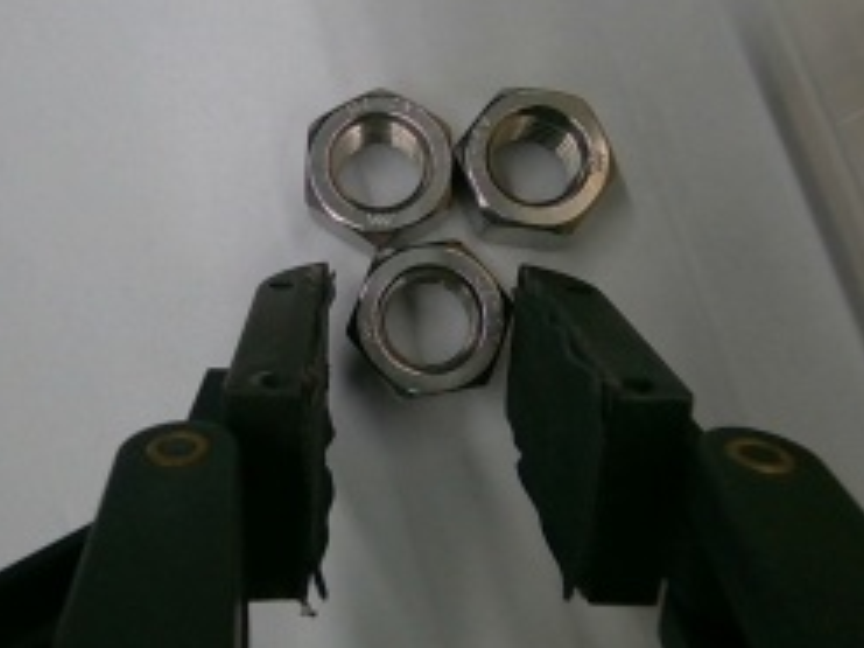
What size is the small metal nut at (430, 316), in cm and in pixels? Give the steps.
True size ≈ 2.4 cm
Edges: (404, 395), (455, 242)
Apparent size = √((455 − 404)² + (395 − 242)²) = 161 px
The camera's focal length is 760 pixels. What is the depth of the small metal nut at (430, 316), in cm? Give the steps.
Distance from the camera = focal length × true size ÷ apparent size = 760 × 2.4 ÷ 161 = 11.3 cm
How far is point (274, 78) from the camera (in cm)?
12.6
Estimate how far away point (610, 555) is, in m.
0.073
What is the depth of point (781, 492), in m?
0.061
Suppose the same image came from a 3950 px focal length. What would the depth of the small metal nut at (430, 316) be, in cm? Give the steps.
Distance from the camera = focal length × true size ÷ apparent size = 3950 × 2.4 ÷ 161 = 58.9 cm
